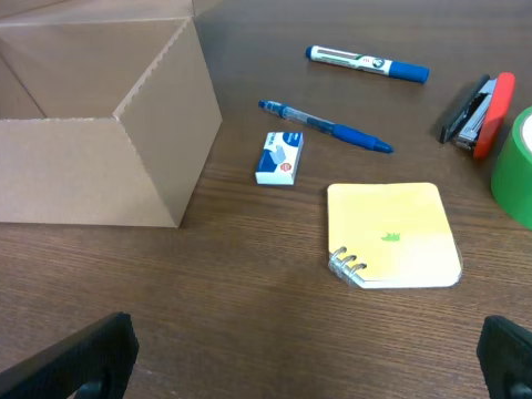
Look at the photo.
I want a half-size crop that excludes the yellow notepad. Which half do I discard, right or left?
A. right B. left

A

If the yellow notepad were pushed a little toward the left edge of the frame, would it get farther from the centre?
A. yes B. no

B

